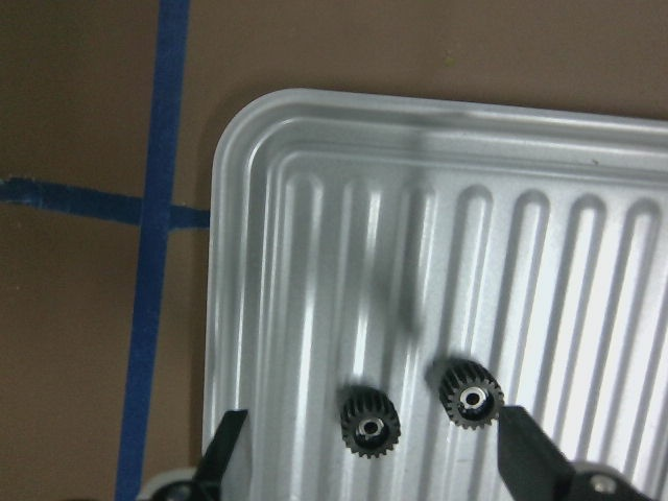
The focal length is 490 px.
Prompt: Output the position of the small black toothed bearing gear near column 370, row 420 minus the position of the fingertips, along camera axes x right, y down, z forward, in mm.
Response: 1, 4, 17

